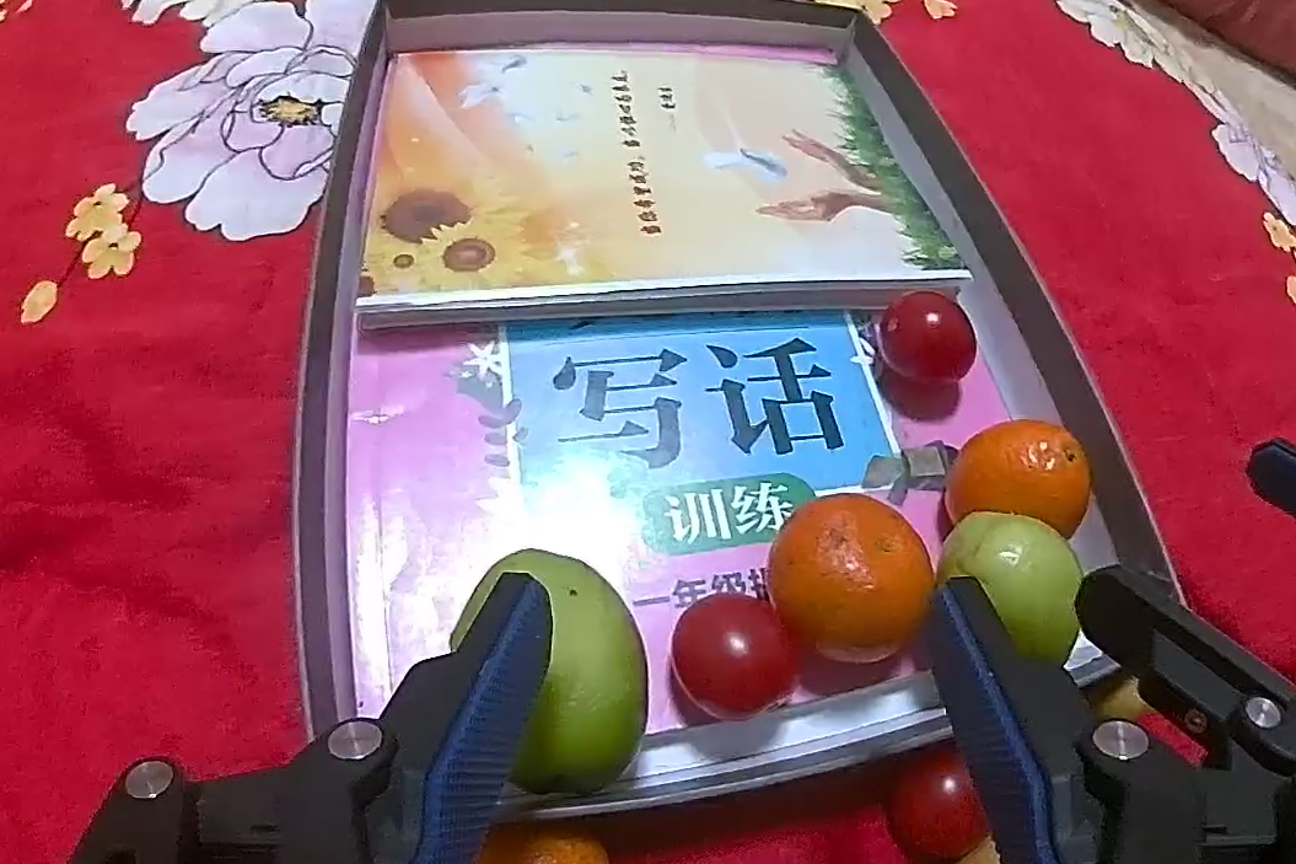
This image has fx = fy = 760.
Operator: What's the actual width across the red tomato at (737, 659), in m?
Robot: approx. 0.027 metres
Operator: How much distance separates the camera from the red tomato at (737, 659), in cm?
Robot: approx. 16.3 centimetres
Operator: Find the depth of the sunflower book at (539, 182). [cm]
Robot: approx. 24.8 centimetres
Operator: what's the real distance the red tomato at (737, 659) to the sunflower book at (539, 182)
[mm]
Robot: approx. 172 millimetres
